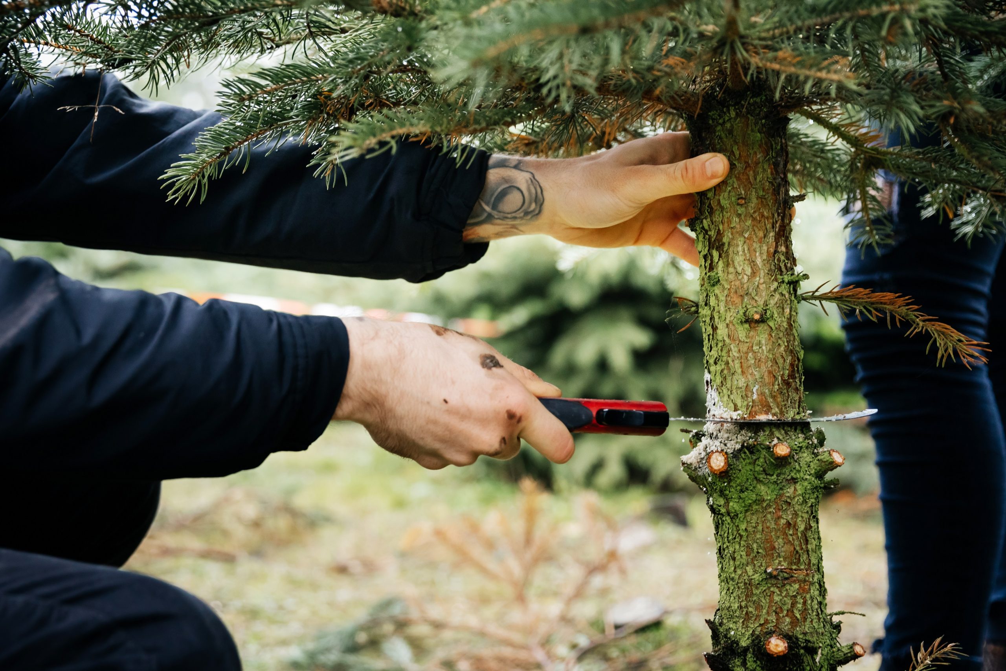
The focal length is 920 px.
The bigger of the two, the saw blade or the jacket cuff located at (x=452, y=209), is the saw blade.
